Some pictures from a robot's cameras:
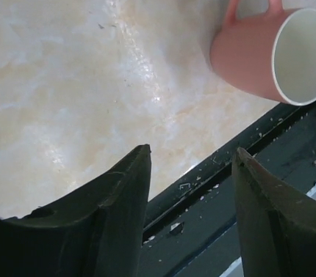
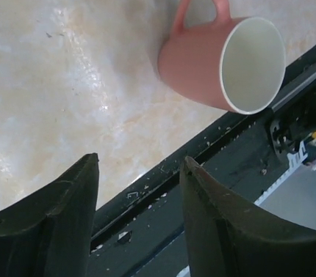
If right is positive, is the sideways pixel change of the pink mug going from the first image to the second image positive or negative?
negative
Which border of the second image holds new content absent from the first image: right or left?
right
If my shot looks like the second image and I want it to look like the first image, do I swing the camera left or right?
left
